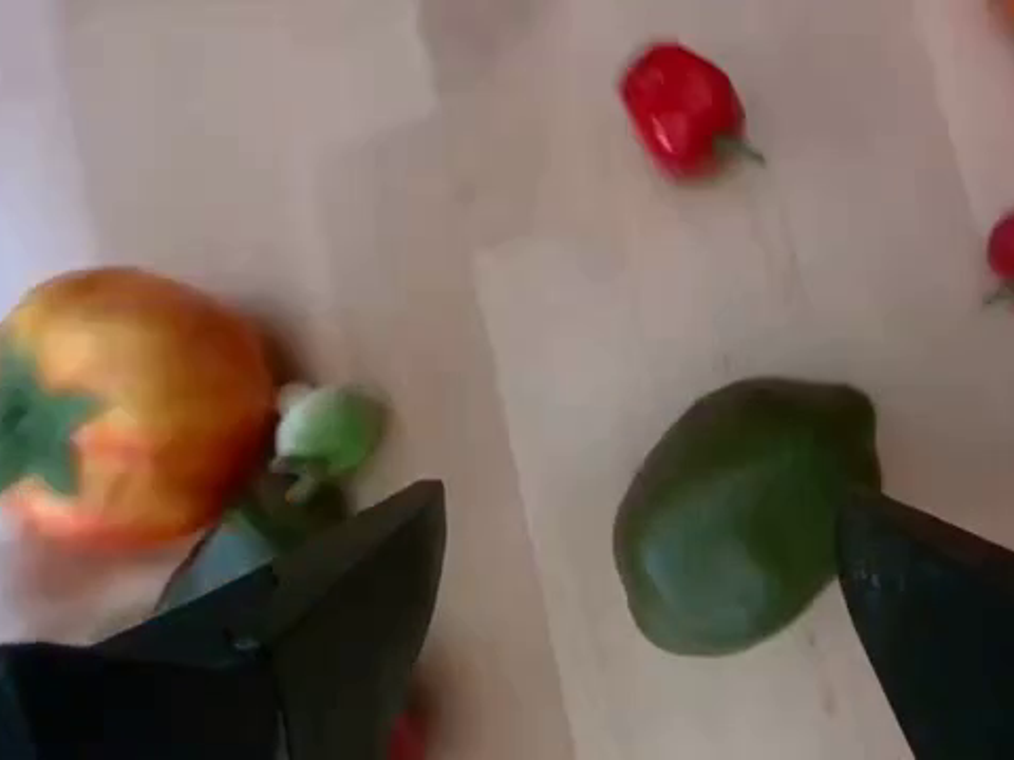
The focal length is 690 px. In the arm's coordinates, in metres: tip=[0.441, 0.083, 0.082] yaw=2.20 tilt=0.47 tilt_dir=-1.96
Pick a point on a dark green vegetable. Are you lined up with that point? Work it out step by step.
Dark green vegetable: at (744, 514)
Where the gripper would land: (685, 479)
Gap right in the picture ≈ 0.013 m
Gap up in the picture ≈ -0.007 m
Picture right, in the arm's axes = (cos(yaw), sin(yaw)) = (cos(2.20), sin(2.20)) = (-0.589, 0.808)
Picture up, in the arm's axes = (-sin(yaw), cos(yaw)) = (-0.808, -0.589)
Move = gap right * picture right + gap up * picture up = 0.013 * (-0.589, 0.808) + (-0.007) * (-0.808, -0.589) = (-0.002, 0.015) m
New position = tip + move = (0.441, 0.083) + (-0.002, 0.015) = (0.439, 0.098) m
Distance to move = sqrt((-0.002)^2 + 0.015^2) = 0.015 m
Lined up (within 0.02 m)? 0.015 < 0.02, so yes
